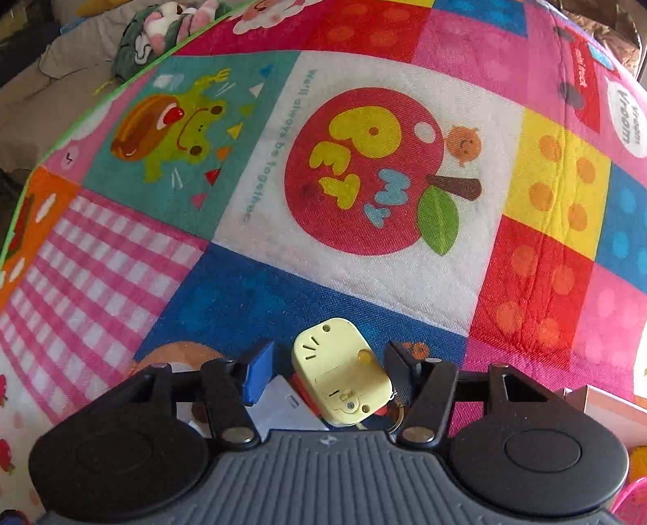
### Report the depth value at pixel column 382, row 74. Measure in metres. Answer in JSON.
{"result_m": 0.212}

### What depth does the camera see pixel column 516, row 249 at, in metres? Answer in JSON.
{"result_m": 0.191}

### Can you see whether pixel column 246, row 203 or pixel column 171, row 300 is farther from the camera? Answer in JSON.
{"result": "pixel column 246, row 203"}

